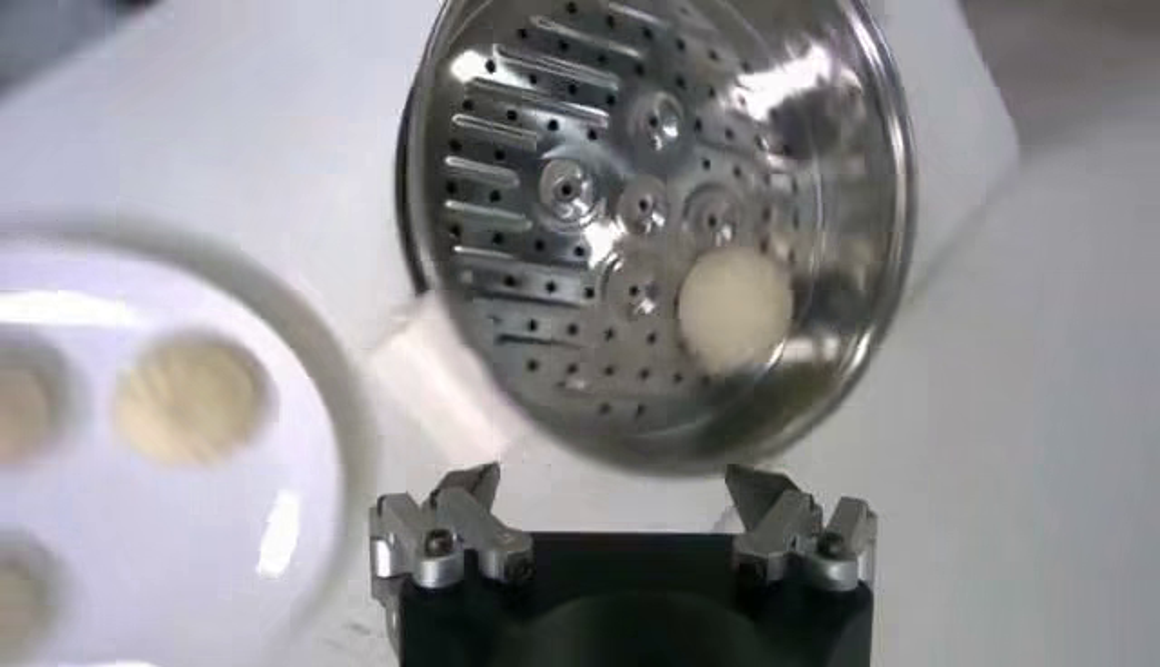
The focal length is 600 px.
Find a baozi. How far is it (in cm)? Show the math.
Location: (736, 305)
Edge pixels: (719, 249), (752, 368)
Apparent size = √((752 - 719)² + (368 - 249)²) = 123 px
Physical size ≈ 8.0 cm
Distance from the camera = focal length × physical size / apparent size = 600 × 8.0 / 123 = 39.0 cm
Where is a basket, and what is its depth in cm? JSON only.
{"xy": [546, 107], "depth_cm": 34.7}
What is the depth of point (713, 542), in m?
0.162
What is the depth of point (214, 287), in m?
0.408
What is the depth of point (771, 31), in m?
0.384
